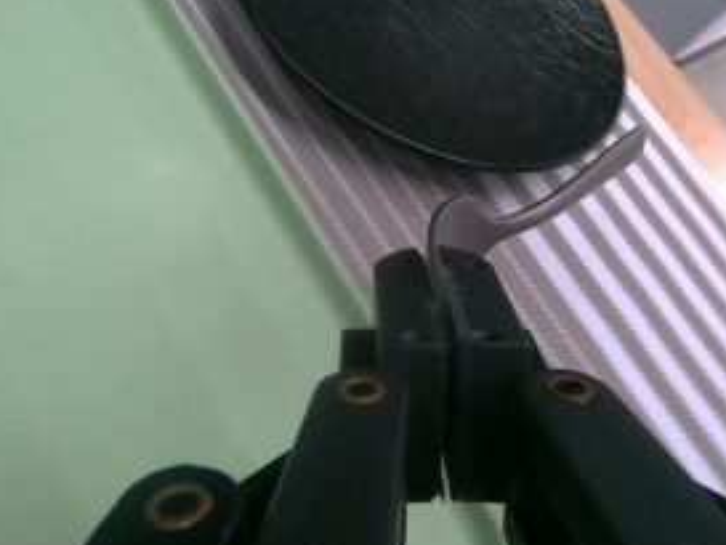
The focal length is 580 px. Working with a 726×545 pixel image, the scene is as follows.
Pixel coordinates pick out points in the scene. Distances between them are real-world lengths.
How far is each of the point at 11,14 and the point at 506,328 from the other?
0.214 m

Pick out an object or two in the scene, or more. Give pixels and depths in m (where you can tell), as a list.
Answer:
- utensil (559, 192)
- dish (440, 41): 0.273 m

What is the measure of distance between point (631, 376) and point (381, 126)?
0.478 ft

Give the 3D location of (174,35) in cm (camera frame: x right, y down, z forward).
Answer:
(-7.2, -9.1, 22.1)

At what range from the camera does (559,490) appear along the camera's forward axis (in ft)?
0.198

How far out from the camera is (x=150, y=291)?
181mm

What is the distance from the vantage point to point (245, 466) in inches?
6.68

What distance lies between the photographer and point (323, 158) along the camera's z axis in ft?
0.747

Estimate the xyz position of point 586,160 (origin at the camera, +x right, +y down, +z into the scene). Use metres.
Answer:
(0.112, -0.056, 0.285)

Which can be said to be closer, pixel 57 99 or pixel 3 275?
pixel 3 275

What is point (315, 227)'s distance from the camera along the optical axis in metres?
0.199

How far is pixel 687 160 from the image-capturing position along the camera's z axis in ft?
1.051

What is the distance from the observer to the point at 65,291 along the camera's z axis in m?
0.173

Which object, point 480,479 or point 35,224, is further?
point 35,224

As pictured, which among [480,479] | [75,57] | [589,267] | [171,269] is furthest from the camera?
[589,267]

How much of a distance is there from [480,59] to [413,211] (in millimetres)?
97

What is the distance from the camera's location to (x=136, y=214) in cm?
19.0

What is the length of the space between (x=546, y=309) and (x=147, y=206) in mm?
158
